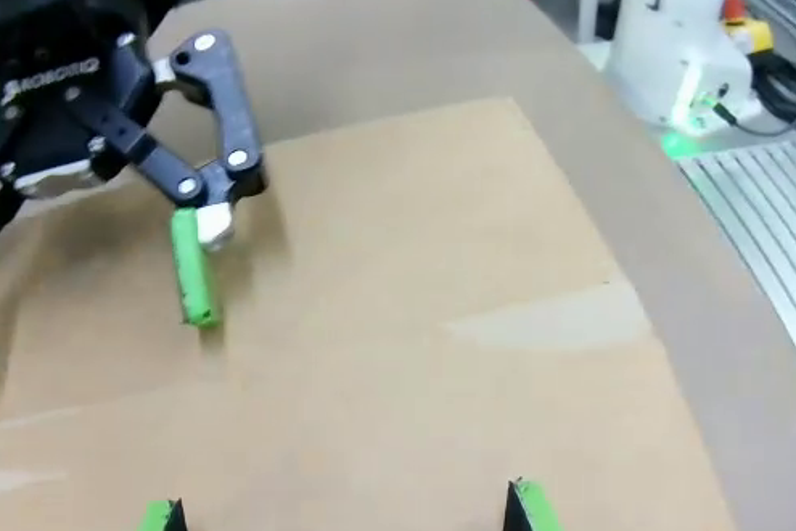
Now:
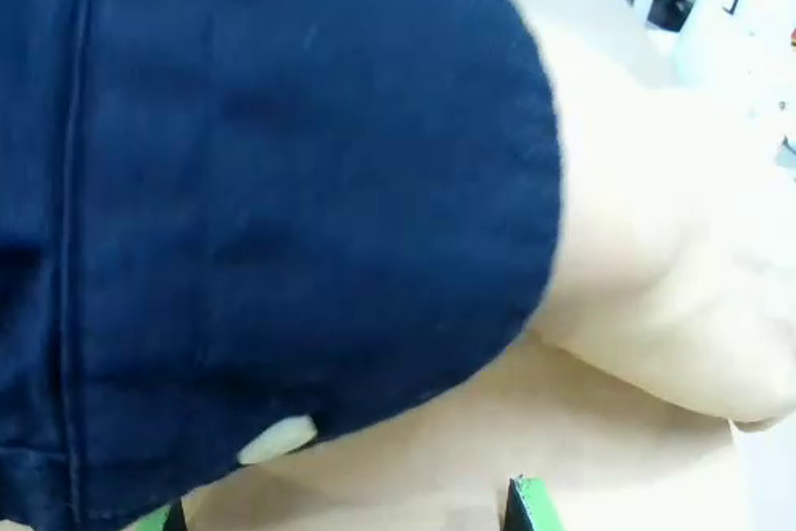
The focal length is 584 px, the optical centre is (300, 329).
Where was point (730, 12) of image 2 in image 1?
[655, 7]
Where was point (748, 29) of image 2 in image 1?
[675, 20]
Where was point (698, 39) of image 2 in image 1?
[630, 42]
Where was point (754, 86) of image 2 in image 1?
[693, 75]
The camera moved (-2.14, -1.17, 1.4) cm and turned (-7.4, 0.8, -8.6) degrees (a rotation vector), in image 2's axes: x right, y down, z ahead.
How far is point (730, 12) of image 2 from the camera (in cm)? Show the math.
Same point in image 1: (655, 7)
Lens distortion: too large to triangulate
Depth by eye: about 39.1 cm
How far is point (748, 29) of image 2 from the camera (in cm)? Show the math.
Same point in image 1: (675, 20)
Lens distortion: too large to triangulate
Depth by eye: about 39.1 cm
